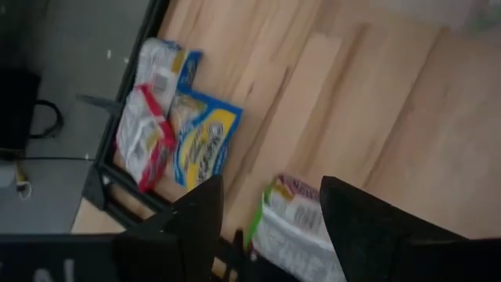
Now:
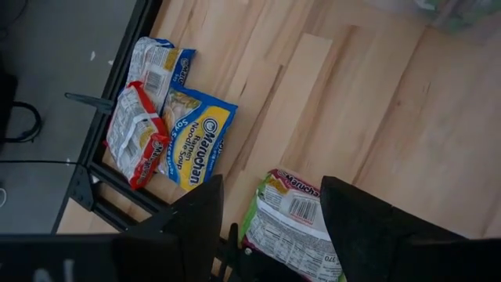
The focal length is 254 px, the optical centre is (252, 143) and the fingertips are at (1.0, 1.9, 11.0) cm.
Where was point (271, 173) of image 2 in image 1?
[277, 178]
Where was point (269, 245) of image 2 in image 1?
[274, 252]
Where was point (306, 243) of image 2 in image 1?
[311, 252]
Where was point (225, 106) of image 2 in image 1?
[230, 110]
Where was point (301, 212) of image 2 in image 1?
[307, 219]
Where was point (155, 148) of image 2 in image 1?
[161, 151]
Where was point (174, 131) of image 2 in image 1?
[180, 134]
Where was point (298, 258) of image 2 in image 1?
[303, 267]
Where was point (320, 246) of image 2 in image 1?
[326, 256]
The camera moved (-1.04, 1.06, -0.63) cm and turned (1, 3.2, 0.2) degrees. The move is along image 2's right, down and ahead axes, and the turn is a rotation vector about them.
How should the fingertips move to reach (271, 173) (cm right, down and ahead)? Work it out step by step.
Match in image 1: (277, 178)
Lens distortion: small
Corrected for the turn = (277, 178) rotated by (-1, -3.2, -0.2) degrees = (263, 182)
Parallax in y = 182 - 173 = 9 px, too small to triangulate
Depth ~ 31.9 cm
Right of the camera = (x - centre x) * depth / focal length = (271 - 252) * 31.9 / 254 = 2.4 cm
Down from the camera = (y - centre y) * depth / focal length = (173 - 143) * 31.9 / 254 = 3.8 cm
From the fingertips = (right, down, depth) - fingertips = (2.4, 3.8, 31.9) - (1.0, 1.9, 11.0) = (1.4, 1.9, 20.9) cm
Would the fingertips close on that exact spot? no
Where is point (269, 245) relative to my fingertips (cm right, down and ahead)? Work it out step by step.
Match in image 1: (274, 252)
Lens distortion: small
Corrected for the turn = (274, 252) rotated by (-1, -3.2, -0.2) degrees = (260, 257)
Parallax in y = 257 - 245 = 12 px
Pixels from centre = 257 - 143 = 114 px
Depth = (focal length * move down - pixels from centre * move ahead) / parallax = (254 * 1.06 - 114 * (-0.63)) / 12 = (269.24 - (-71.82)) / 12 = 341.06 / 12 = 28.4 cm
Right of the camera = (x - centre x) * depth / focal length = (269 - 252) * 28.4 / 254 = 1.9 cm
Down from the camera = (y - centre y) * depth / focal length = (245 - 143) * 28.4 / 254 = 11.4 cm
From the fingertips = (right, down, depth) - fingertips = (1.9, 11.4, 28.4) - (1.0, 1.9, 11.0) = (0.9, 9.5, 17.4) cm
Would the fingertips close on that exact spot? no
